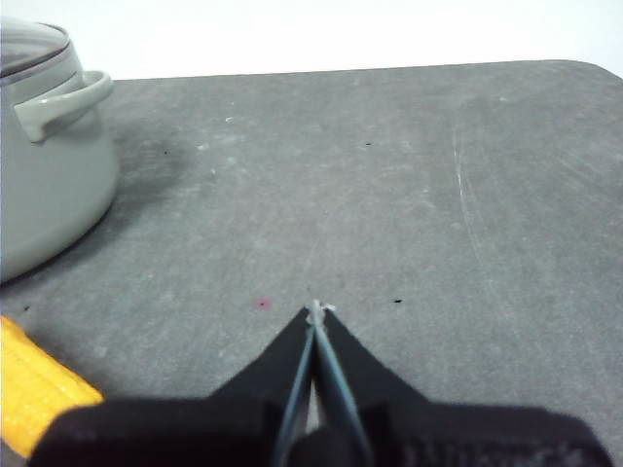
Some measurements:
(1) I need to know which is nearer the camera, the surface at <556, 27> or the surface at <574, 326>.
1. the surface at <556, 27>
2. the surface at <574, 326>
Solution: 2
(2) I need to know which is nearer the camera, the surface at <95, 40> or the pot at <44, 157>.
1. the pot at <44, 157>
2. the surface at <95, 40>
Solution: 1
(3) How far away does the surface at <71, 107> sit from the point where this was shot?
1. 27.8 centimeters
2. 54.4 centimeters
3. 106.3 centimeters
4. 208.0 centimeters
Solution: 1
